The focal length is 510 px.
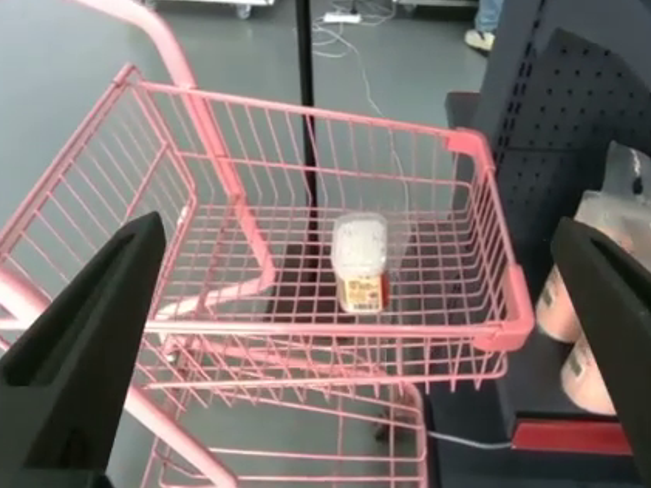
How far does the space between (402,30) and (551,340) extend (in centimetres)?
190.8

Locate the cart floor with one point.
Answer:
[279, 233]

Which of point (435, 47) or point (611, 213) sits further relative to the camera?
point (435, 47)

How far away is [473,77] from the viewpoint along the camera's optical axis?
2.02 metres

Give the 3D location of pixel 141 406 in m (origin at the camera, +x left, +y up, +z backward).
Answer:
(0.174, -0.156, -0.486)

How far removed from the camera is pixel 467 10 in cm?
232.2

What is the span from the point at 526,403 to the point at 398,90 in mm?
1565

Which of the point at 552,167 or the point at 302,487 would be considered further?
the point at 302,487

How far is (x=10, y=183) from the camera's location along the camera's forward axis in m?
1.57

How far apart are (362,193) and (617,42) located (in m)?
1.13

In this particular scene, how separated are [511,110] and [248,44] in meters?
1.77

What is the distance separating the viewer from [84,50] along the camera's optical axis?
2.09m

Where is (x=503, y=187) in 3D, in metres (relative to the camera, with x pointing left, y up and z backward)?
(-0.247, 0.077, -0.708)

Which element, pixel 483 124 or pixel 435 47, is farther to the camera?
pixel 435 47

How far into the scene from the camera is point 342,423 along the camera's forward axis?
1.01 metres

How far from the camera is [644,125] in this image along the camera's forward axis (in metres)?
0.64

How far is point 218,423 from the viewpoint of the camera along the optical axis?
1002 millimetres

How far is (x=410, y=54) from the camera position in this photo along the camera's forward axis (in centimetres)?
211.6
